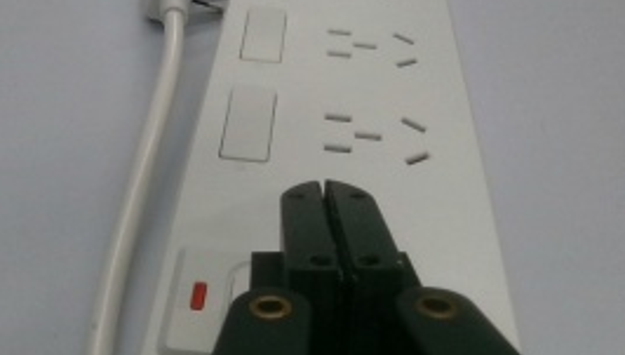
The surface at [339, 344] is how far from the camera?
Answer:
Around 0.080 m
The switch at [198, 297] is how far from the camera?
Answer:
Around 0.112 m
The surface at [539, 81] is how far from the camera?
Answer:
Around 0.223 m
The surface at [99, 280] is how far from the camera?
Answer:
Around 0.131 m
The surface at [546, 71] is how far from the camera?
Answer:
Around 0.227 m
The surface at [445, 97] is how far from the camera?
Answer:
Around 0.170 m
